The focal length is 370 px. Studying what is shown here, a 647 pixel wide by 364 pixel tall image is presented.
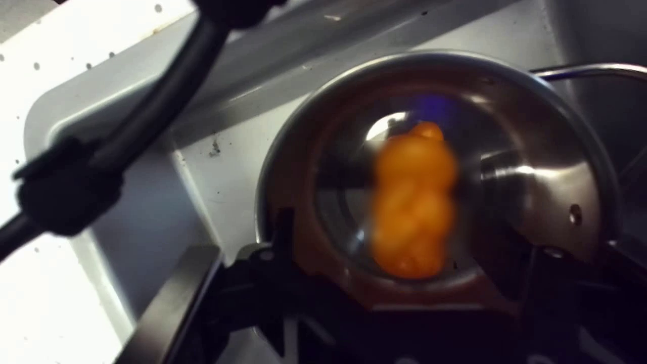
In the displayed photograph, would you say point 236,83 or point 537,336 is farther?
point 236,83

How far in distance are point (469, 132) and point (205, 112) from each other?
0.469 feet

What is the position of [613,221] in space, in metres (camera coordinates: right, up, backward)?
(0.091, -0.012, -0.116)

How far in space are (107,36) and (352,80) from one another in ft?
0.314

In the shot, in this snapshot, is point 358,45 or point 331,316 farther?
point 358,45

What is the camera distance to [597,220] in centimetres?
12.1

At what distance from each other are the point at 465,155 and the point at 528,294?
0.085 m

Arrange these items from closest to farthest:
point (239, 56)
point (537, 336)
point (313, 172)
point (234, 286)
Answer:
1. point (537, 336)
2. point (234, 286)
3. point (239, 56)
4. point (313, 172)

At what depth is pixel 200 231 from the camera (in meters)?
0.231

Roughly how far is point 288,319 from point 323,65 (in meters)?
0.135

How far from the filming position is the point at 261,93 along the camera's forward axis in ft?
0.667

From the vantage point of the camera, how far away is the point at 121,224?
0.186m

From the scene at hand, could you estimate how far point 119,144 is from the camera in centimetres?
10.9

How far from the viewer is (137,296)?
18.1 centimetres

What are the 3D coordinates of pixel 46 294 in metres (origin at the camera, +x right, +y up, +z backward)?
(-0.139, -0.056, -0.186)

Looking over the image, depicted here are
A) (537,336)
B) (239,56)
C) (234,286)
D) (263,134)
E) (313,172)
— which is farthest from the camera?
(263,134)

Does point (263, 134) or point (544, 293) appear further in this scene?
point (263, 134)

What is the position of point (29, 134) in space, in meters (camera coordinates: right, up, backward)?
(-0.127, 0.021, -0.160)

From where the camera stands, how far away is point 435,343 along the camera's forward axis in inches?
3.21

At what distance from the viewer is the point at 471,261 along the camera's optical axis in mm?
182

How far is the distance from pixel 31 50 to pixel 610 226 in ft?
0.732

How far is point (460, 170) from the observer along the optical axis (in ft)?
0.557

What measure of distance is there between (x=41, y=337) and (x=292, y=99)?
0.182 m
